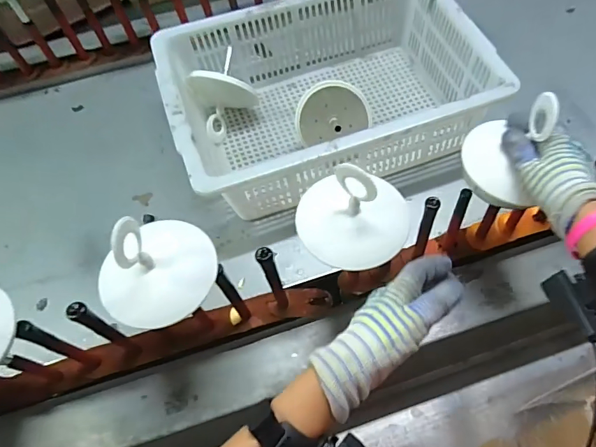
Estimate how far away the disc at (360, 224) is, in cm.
46.3
